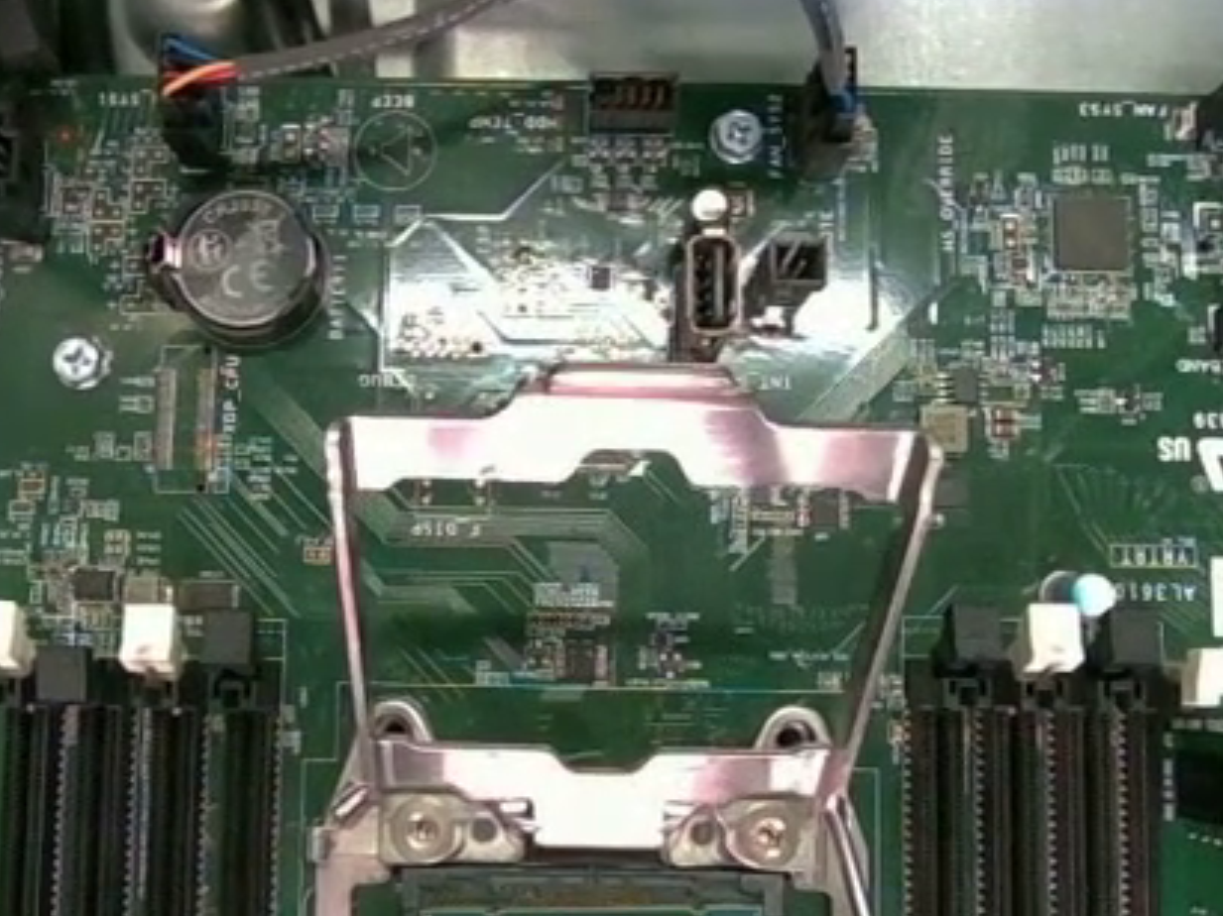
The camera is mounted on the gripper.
Swinging the camera left or right: which one points it more at the green motherboard near (1039, 263)? right
Pushing the green motherboard near (1039, 263) rightward: does that bring it nearer the image centre? no
